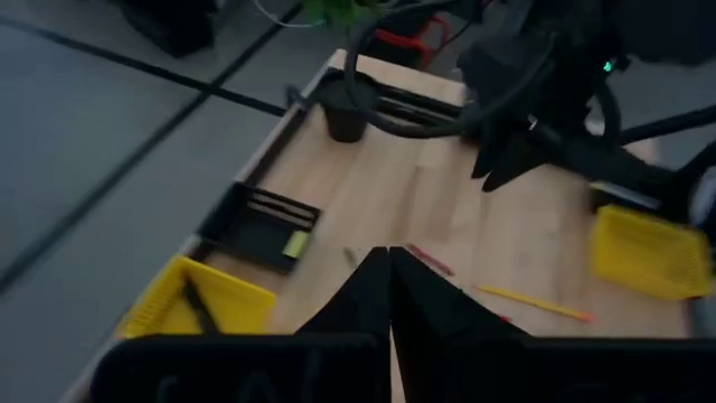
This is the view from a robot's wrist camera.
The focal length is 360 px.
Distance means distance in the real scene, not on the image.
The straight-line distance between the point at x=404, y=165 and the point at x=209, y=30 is 2.09 m.
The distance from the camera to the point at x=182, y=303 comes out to 0.50 m.
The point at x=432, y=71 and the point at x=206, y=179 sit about 1.55 m from each other.
